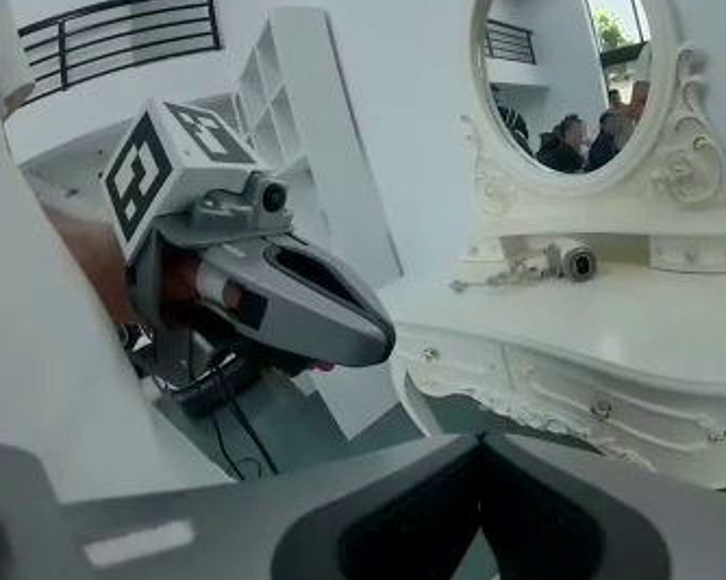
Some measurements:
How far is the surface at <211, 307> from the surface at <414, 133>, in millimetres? around 1139 millimetres
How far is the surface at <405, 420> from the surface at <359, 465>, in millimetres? around 1558 millimetres
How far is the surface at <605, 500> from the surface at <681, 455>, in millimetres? around 457 millimetres
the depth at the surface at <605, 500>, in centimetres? around 5.1 centimetres
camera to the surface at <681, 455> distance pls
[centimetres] around 27.3 centimetres
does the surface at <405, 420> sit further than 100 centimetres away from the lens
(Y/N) Y
